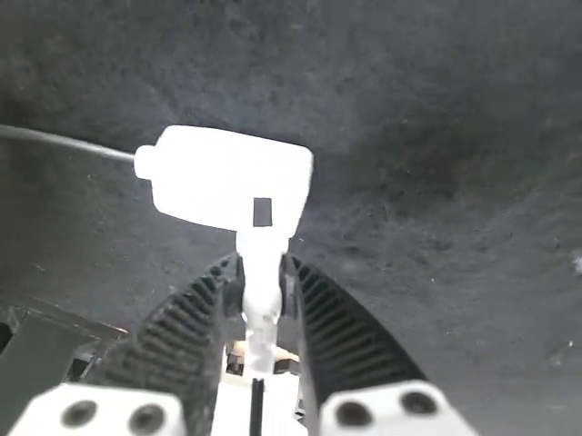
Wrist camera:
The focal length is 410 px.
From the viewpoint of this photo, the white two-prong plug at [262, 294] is 0.126 metres away.
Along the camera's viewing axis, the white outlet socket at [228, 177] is 0.131 metres out.
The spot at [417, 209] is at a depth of 0.152 metres.
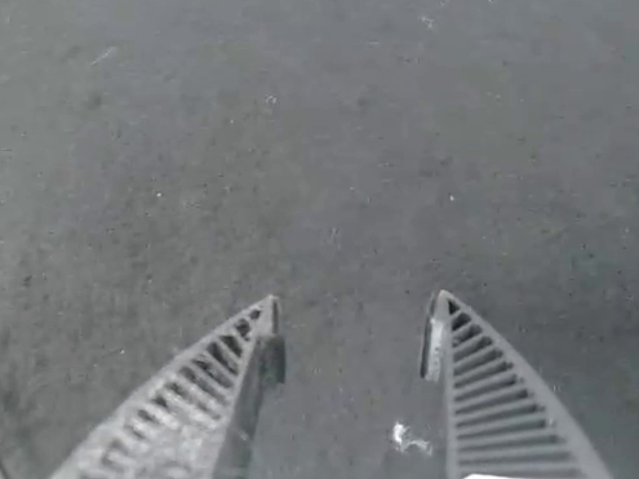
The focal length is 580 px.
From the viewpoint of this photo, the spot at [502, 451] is 0.089 metres away.
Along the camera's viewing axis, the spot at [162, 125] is 0.279 metres out.
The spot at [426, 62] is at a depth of 0.261 metres.
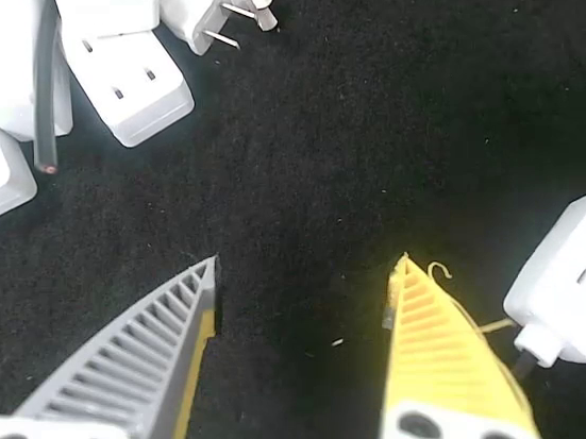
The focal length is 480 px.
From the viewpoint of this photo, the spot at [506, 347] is 0.161 metres away.
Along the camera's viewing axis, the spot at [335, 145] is 0.174 metres out.
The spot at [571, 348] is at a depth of 0.144 metres.
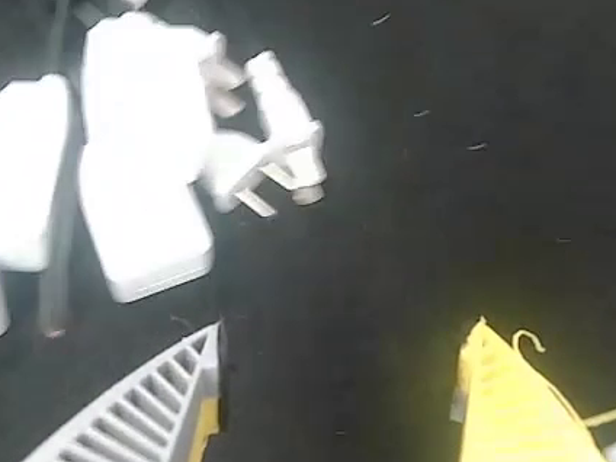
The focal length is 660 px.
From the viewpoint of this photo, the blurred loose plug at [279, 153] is 0.214 metres away.
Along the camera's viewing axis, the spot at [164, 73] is 0.201 metres out.
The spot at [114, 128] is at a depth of 0.188 metres.
